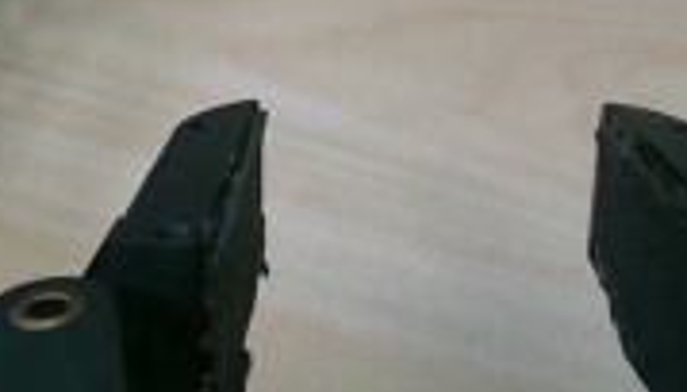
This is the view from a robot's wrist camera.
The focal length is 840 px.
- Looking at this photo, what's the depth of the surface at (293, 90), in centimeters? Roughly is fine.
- I'd say 18 cm.
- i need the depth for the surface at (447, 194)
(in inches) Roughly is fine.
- That's 7 in.
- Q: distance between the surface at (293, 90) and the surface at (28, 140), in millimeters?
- Roughly 60 mm.
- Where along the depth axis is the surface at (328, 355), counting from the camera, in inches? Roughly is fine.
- Around 6 in.
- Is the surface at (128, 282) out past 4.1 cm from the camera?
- yes
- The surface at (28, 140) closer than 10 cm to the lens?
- no
